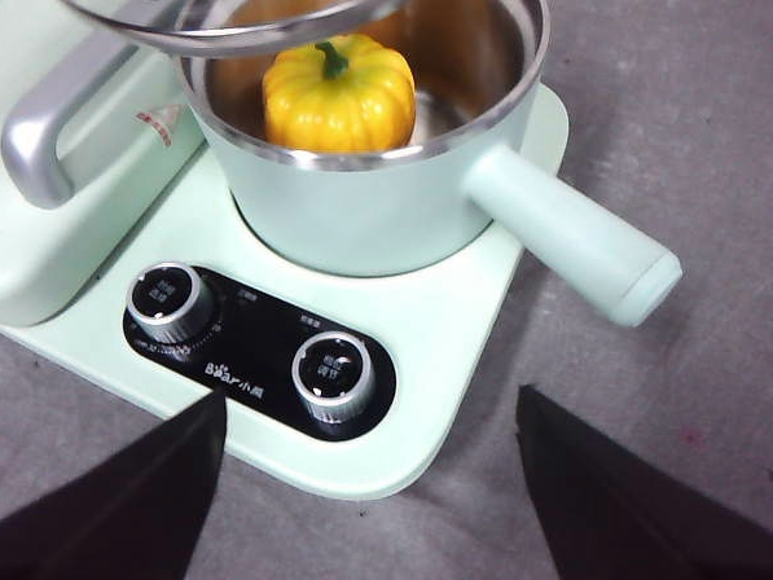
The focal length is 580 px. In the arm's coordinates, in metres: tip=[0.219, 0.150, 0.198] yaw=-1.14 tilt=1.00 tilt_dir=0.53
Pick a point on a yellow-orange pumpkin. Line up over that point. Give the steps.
Yellow-orange pumpkin: pixel (339, 95)
Where the gripper would land: (423, 558)
Gap right in the image ≈ -0.025 m
Gap up in the image ≈ 0.183 m
Image right, in the arm's axes = (cos(yaw), sin(yaw)) = (cos(-1.14), sin(-1.14)) = (0.418, -0.909)
Image up, in the arm's axes = (-sin(yaw), cos(yaw)) = (0.909, 0.418)
Move = gap right × image right + gap up × image up = -0.025 × (0.418, -0.909) + 0.183 × (0.909, 0.418) = (0.156, 0.099) m
Target = tip + move = (0.219, 0.150) + (0.156, 0.099) = (0.375, 0.249) m
Distance to move = √(0.156² + 0.099²) = 0.185 m
Lined up before the move (within 0.02 m)? 0.185 ≥ 0.02, so no
